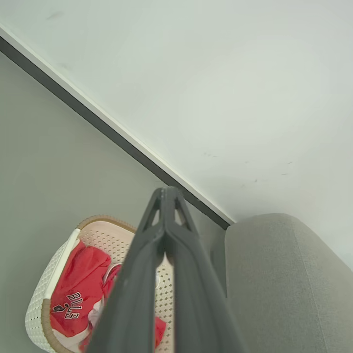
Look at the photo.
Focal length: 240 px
what is distance of the basket at (54, 278) to the camera
35.0cm.
Kindly provide the distance between the spot at (11, 67) and the basket at (54, 278).
56.4cm.
Tell me how far into the scene the spot at (150, 55) sits, measured from the camera.
58.8cm.
Distance of the spot at (38, 312) from the lens?
32.2cm.
Need depth of the spot at (11, 67) from the camera.
59.9cm.
What is the depth value of the spot at (320, 144)?
71.0cm.
